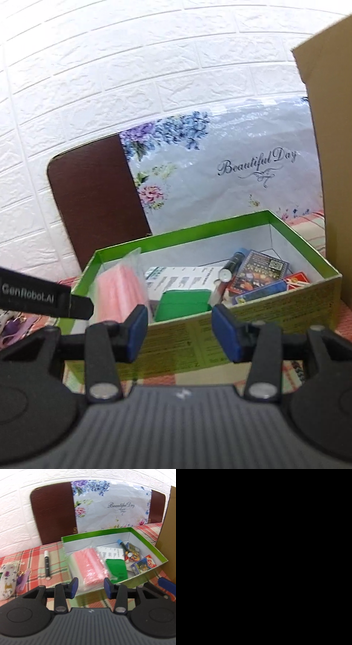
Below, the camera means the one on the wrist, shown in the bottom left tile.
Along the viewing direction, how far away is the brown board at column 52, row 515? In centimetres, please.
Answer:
It's about 36.0 cm away.
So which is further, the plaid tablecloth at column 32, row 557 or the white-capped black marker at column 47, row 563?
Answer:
The farther one is the plaid tablecloth.
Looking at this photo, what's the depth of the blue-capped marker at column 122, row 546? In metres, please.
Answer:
It's about 0.339 m away.
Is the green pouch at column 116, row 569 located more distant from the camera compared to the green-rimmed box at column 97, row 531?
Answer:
No.
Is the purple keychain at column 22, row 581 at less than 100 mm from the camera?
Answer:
No.
